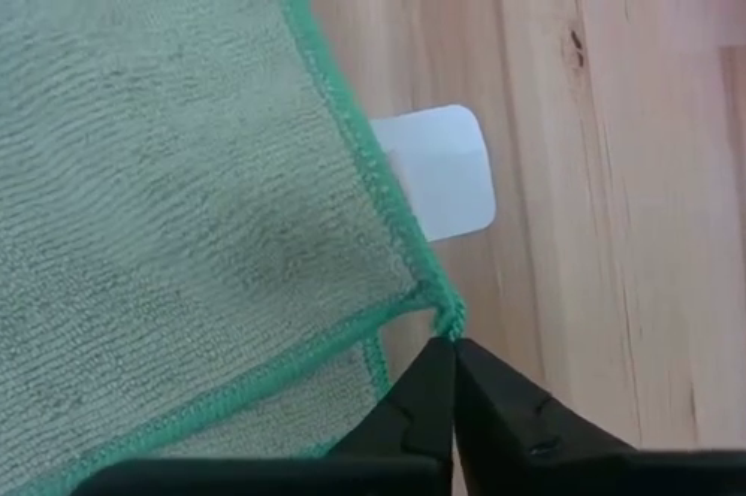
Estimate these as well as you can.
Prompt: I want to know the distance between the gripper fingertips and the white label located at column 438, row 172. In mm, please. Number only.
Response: 52

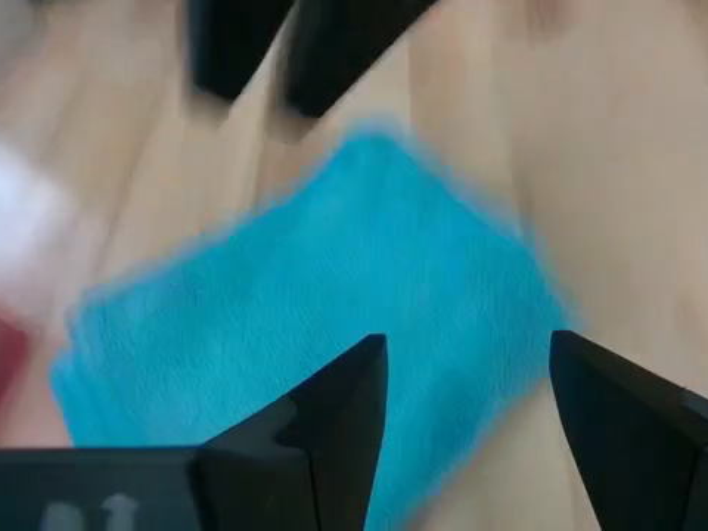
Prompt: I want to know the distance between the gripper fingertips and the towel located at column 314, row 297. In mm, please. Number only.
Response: 93

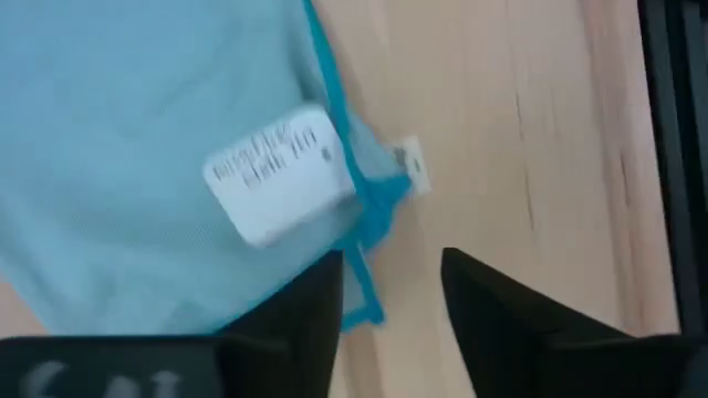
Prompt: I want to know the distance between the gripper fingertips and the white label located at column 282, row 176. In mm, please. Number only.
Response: 66

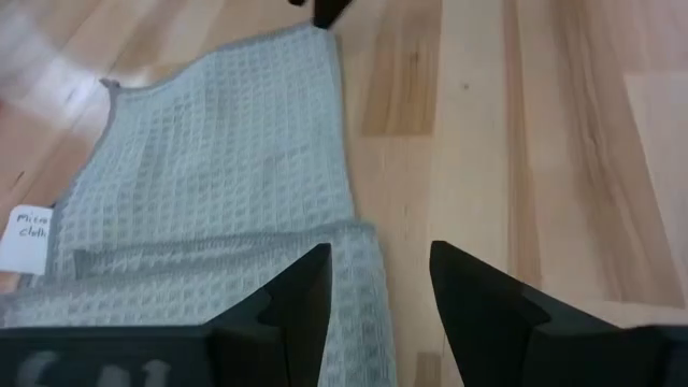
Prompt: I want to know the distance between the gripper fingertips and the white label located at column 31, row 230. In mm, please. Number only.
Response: 204

